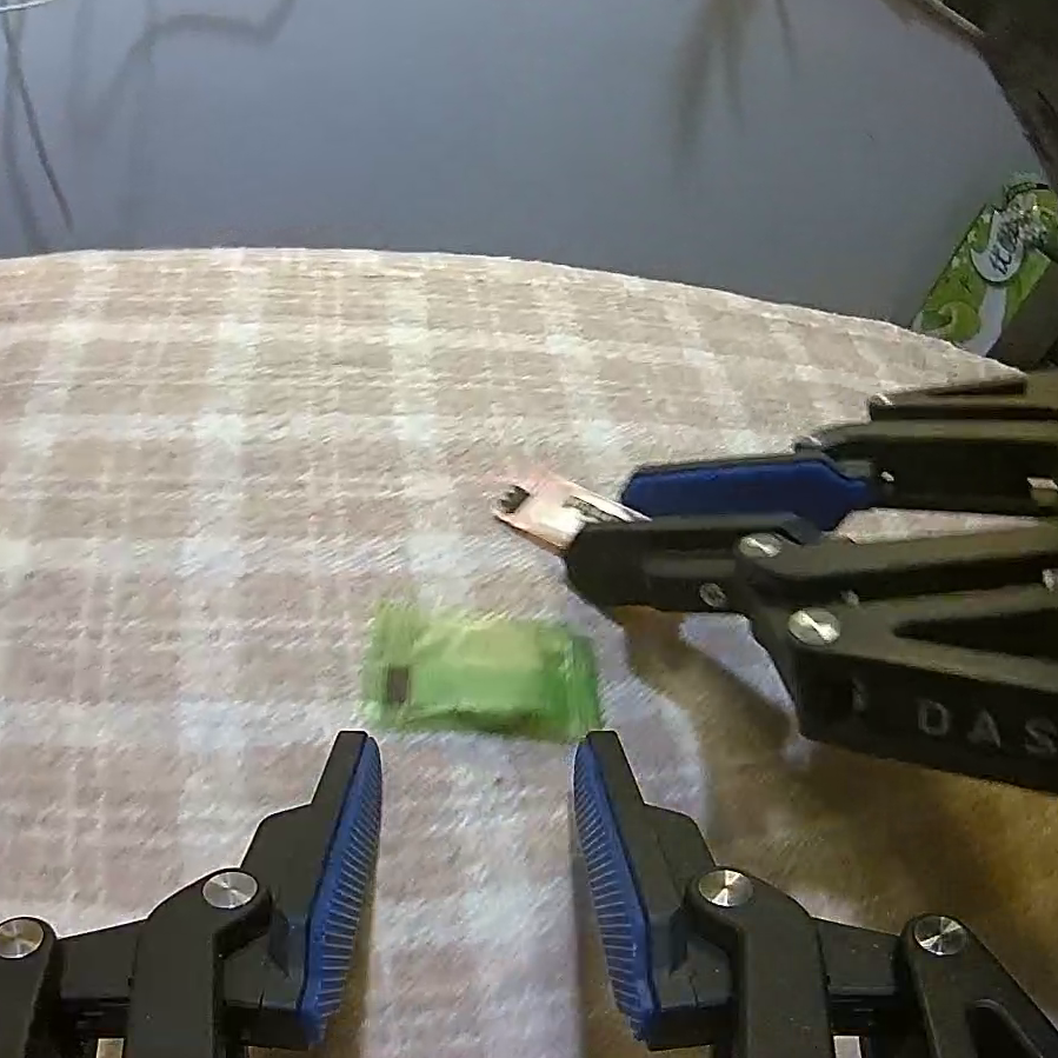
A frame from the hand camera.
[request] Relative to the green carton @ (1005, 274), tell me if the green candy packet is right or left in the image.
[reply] Left
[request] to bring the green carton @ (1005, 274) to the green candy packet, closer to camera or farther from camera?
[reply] Closer
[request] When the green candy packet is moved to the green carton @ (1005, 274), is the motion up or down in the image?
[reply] Up
